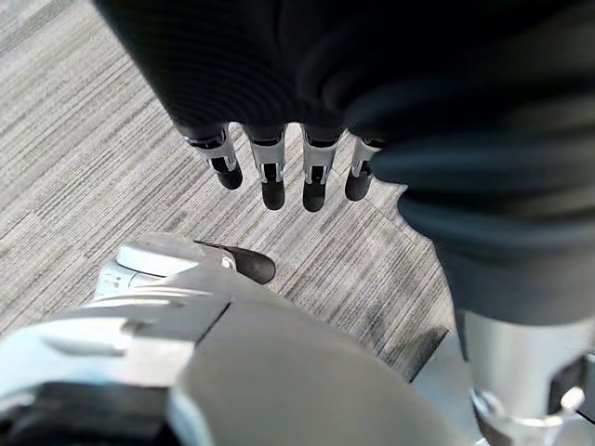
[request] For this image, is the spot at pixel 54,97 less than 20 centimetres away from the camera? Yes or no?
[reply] no
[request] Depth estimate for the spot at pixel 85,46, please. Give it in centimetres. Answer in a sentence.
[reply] From the viewpoint of this photo, the spot at pixel 85,46 is 53.3 centimetres away.
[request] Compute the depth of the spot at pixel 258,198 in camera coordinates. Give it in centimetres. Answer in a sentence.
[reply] The range from the camera to the spot at pixel 258,198 is 53.0 centimetres.
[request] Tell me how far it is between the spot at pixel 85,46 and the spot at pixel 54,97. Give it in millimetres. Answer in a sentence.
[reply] The real-world distance between the spot at pixel 85,46 and the spot at pixel 54,97 is approximately 110 millimetres.
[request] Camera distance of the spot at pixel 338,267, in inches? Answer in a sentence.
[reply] The z-distance from the camera to the spot at pixel 338,267 is 21.1 inches.
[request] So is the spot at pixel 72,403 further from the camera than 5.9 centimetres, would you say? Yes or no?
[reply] yes
